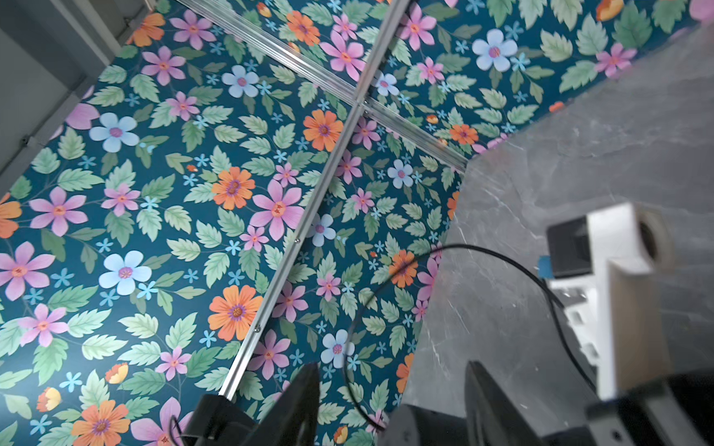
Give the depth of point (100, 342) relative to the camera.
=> 648 millimetres
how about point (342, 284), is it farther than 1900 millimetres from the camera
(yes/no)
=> no
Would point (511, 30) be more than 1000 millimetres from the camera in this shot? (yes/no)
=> no
